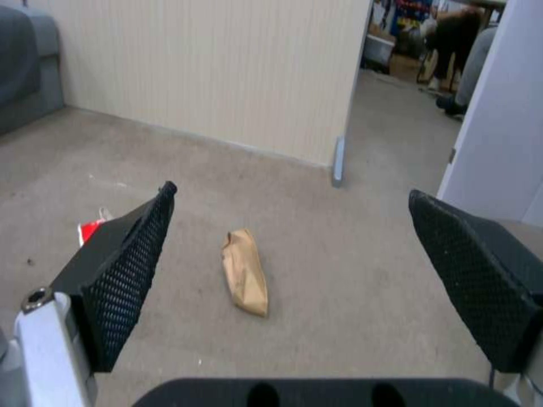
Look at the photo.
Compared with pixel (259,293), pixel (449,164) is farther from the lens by 43 cm.
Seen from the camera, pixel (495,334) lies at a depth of 8 cm.
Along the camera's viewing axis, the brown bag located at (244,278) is 60 cm out.
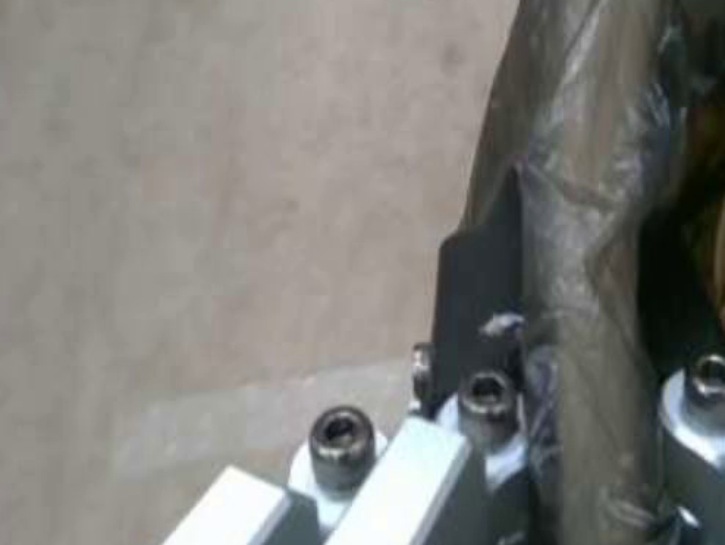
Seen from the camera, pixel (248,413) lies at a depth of 58 cm.
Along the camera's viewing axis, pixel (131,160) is 74 cm out.
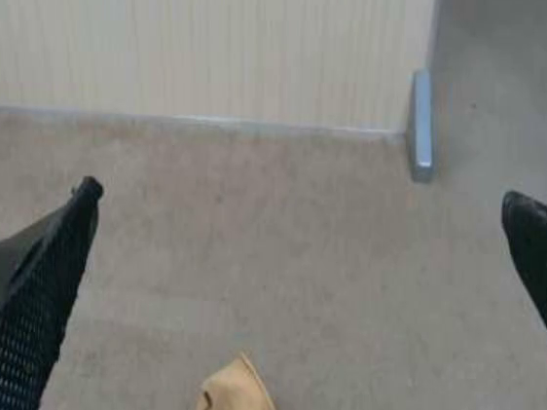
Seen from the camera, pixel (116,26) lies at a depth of 94 cm.
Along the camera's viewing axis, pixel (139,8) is 92 cm out.
